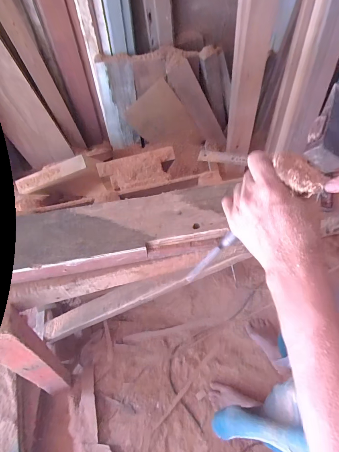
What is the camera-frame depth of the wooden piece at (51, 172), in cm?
67.6
